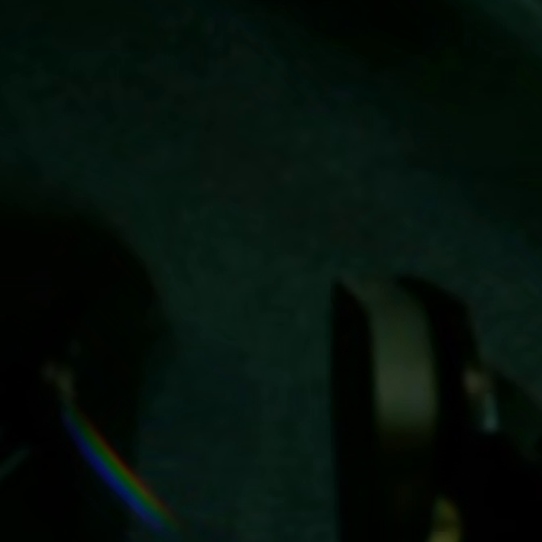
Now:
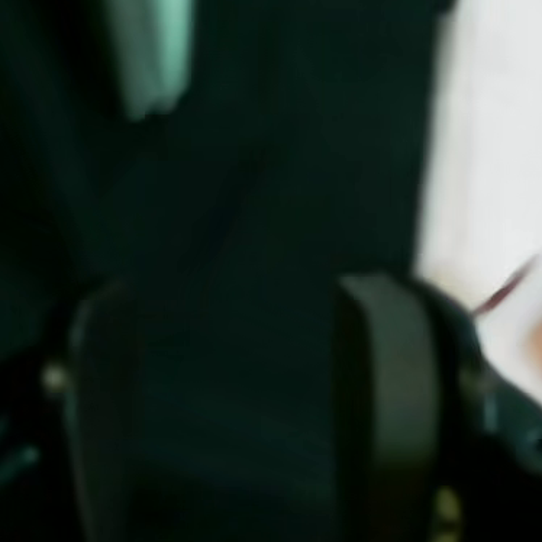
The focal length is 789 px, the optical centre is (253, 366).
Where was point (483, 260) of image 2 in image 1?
out of view
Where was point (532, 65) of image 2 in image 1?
out of view
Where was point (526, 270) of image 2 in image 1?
out of view
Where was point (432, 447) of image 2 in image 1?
on the gripper
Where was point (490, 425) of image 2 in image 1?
on the gripper
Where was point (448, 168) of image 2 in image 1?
out of view
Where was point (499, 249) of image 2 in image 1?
out of view
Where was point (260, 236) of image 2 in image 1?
out of view
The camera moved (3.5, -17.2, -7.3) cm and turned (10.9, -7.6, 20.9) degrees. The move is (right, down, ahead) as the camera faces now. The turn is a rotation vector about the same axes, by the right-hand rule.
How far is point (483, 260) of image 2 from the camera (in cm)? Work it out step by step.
In image 1: out of view, so can't triangulate
Estimated depth ≈ 27.0 cm
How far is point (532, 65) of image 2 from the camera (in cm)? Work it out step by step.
In image 1: out of view, so can't triangulate
Estimated depth ≈ 29.2 cm
